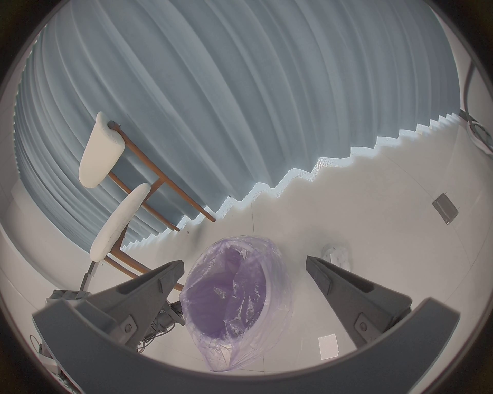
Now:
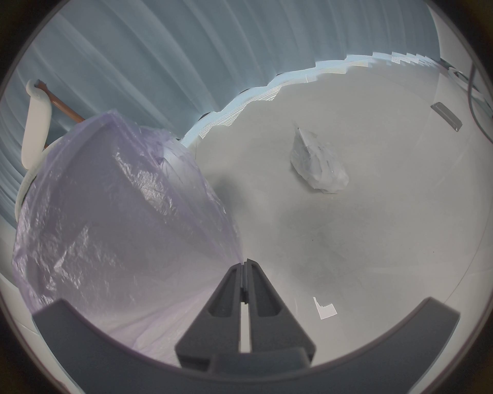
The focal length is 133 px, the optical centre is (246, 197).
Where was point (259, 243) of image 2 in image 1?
[299, 296]
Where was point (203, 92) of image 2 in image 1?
[263, 173]
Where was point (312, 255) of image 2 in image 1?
[325, 305]
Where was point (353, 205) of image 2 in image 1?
hidden
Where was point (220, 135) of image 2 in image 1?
[274, 210]
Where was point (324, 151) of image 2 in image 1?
[341, 257]
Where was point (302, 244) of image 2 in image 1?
[321, 300]
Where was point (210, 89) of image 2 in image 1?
[270, 172]
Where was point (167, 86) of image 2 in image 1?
[235, 161]
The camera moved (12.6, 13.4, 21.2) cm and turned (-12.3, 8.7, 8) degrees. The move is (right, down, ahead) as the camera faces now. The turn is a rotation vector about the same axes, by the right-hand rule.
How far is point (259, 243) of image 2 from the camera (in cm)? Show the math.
Same point in image 1: (299, 296)
Lens distortion: too large to triangulate
Depth ~ 21.6 cm
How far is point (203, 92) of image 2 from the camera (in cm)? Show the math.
Same point in image 1: (263, 173)
Lens distortion: too large to triangulate
Depth ~ 41.1 cm
